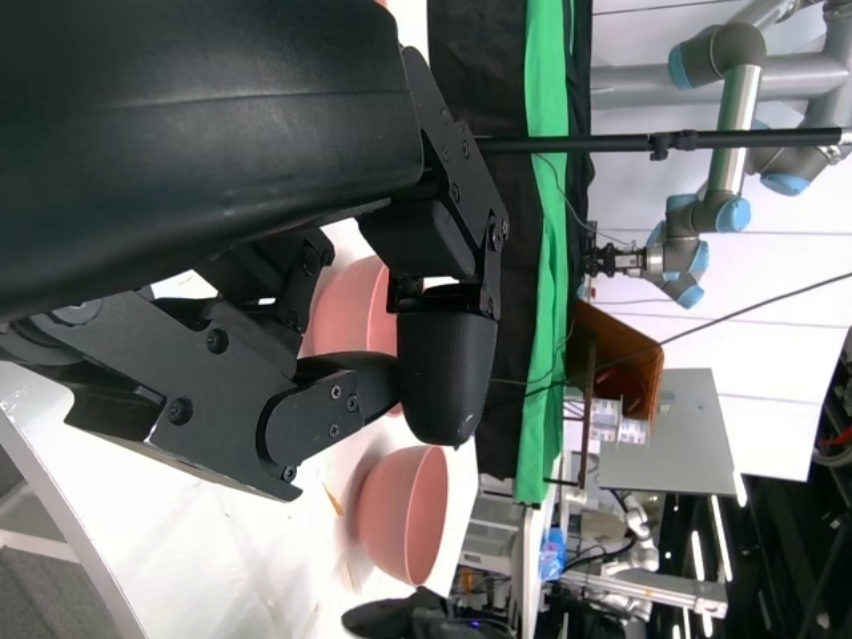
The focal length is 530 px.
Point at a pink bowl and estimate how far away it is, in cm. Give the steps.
Position in the image: (404, 493)
Endpoints: (393, 575), (409, 447)
Size in pixels = √((409 - 393)² + (575 - 447)²) = 129 px
Actual size ≈ 10.7 cm
Distance = focal length × actual size / size in pixels = 530 × 10.7 / 129 = 44.0 cm
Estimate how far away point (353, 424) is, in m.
0.130
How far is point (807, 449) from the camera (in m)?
2.286
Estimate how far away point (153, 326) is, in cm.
8.0
